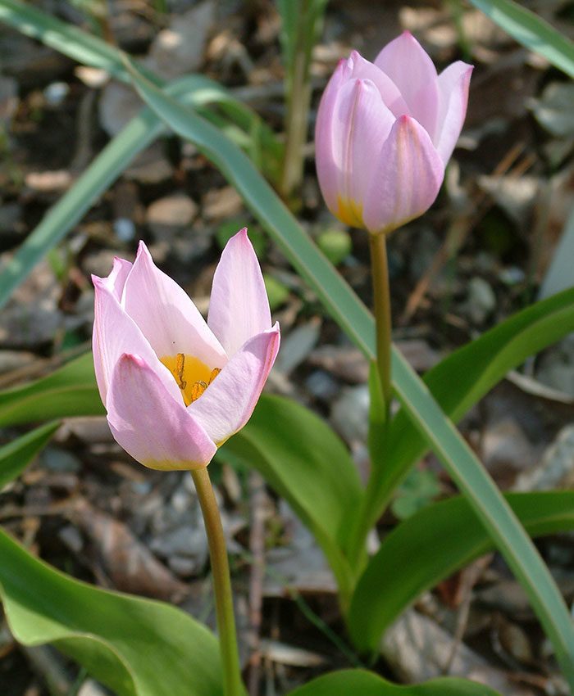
Input: how wide would u say the green leaf at (x=304, y=470) is
Measure in millimetres.
Output: ~23 mm
Input: Give me a length estimate for the green flower stem at (x=387, y=395). Measure in millimetres.
Output: ~95 mm
Input: How far from the tulip petal at (x=330, y=137) is the green flower stem at (x=387, y=395)? Measure in millimetres.
Output: ~69 mm
Input: Say the depth of the tulip petal at (x=330, y=137). Measure in millimetres.
Output: ~273 mm
Input: How far is the green leaf at (x=304, y=470) from where the picture was taken? Measure in millimetres.
Output: ~336 mm
Input: What's the distance from my viewpoint to the green flower stem at (x=387, y=395)? Measure in millimetres.
Output: ~302 mm
